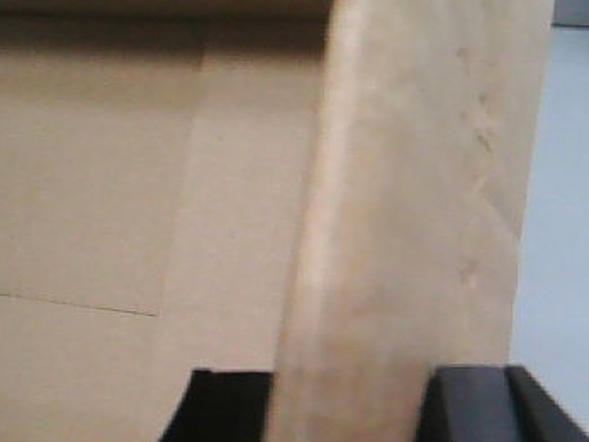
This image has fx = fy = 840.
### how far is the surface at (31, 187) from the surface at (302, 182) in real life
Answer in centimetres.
About 13.1 cm apart.

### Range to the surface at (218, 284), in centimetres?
About 35.3 cm.

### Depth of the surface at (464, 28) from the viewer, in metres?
Somewhere near 0.126 m.

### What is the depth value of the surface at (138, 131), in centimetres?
Its depth is about 37.7 cm.

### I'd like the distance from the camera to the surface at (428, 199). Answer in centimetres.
Close to 11.3 cm.

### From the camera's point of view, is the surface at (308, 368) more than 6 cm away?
Yep.

